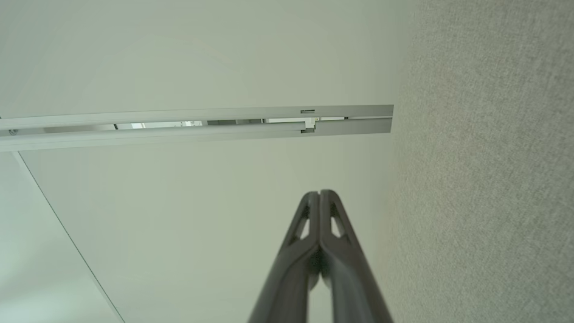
the spot at (61, 224) camera distance: 37.6 inches
the spot at (55, 289) camera distance: 43.5 inches
the spot at (278, 87) camera distance: 28.7 inches
